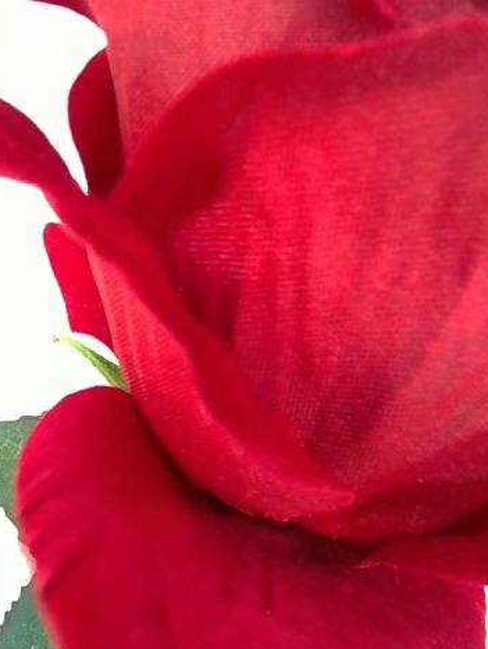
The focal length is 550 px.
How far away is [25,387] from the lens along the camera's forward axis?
18.3cm

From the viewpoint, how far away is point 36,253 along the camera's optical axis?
0.182 metres

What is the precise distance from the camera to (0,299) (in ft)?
0.601

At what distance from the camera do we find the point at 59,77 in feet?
0.592

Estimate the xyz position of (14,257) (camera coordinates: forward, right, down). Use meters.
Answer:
(0.183, -0.077, -0.023)

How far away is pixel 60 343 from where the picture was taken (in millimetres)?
182

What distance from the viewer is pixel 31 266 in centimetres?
18.2

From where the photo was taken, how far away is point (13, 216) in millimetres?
182

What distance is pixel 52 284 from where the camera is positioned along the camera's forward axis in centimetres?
18.2

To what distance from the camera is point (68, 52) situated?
180 millimetres
